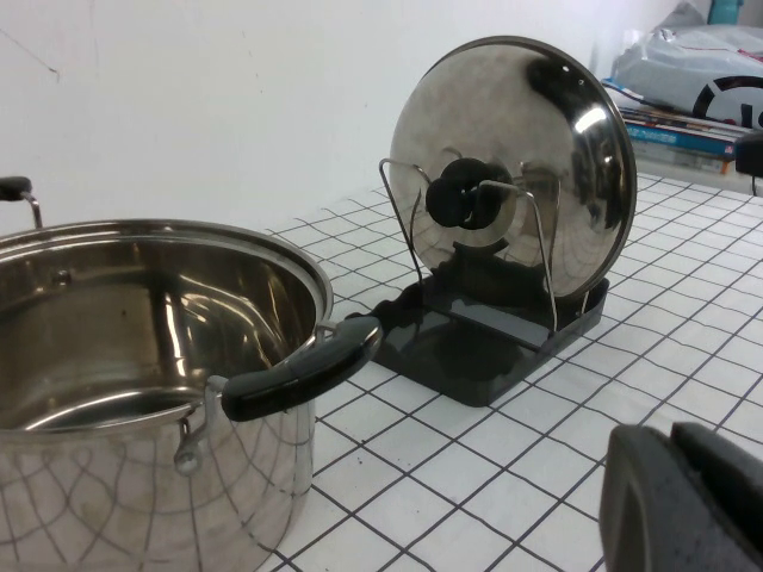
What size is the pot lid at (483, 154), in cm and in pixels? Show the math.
Physical size ~ 19.4 cm
Edge pixels: (393, 135), (636, 188)
Size in pixels = sqrt((636 - 393)**2 + (188 - 135)**2) = 249 px
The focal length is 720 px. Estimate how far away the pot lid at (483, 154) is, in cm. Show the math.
Distance = focal length * physical size / size in pixels = 720 * 19.4 / 249 = 56.1 cm
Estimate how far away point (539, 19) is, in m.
1.139
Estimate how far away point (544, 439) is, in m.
0.486
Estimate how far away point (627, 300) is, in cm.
69.2
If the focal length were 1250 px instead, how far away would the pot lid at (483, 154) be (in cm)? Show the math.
Distance = focal length * physical size / size in pixels = 1250 * 19.4 / 249 = 97.4 cm
